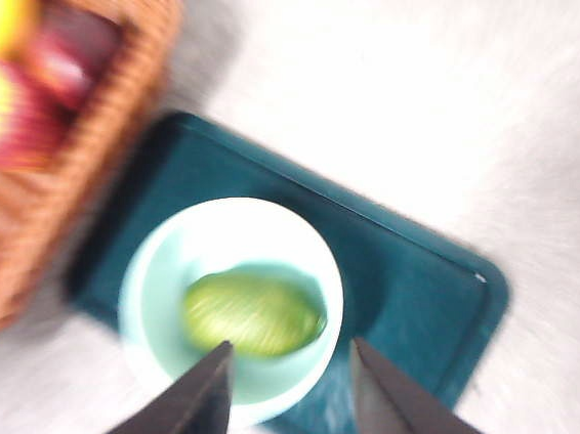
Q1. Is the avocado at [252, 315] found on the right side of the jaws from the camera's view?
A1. Nope

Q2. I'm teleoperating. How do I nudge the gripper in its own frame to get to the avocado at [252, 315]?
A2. Left: 21 millimeters, down: 55 millimeters and forward: 115 millimeters

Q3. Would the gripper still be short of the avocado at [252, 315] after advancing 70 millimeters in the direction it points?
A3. Yep

